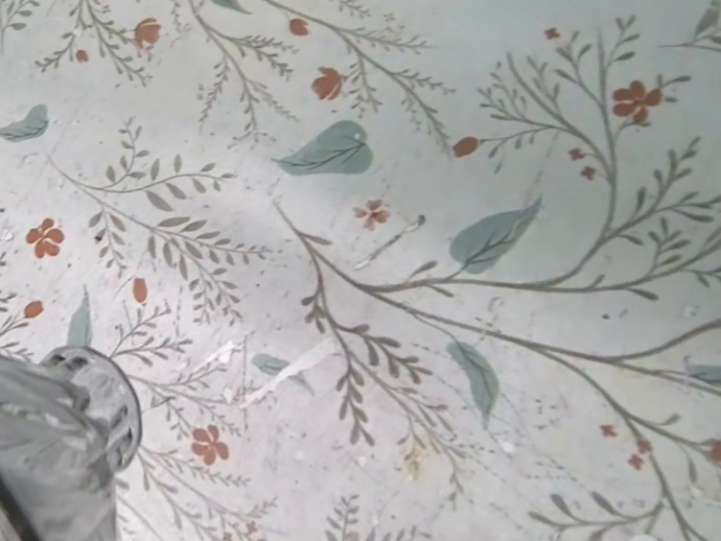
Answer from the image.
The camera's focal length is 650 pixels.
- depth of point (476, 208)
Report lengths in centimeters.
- 25.7 centimeters.
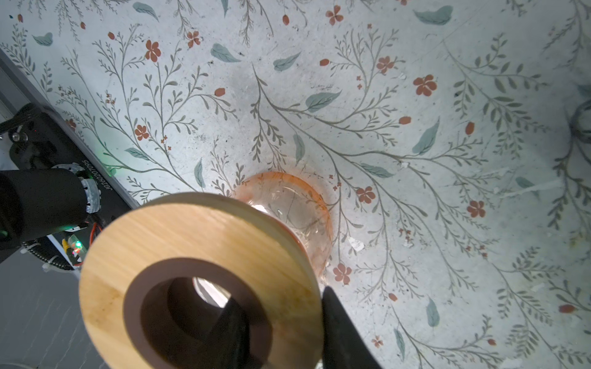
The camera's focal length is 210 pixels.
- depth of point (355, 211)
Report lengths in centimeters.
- 18.9 centimeters.
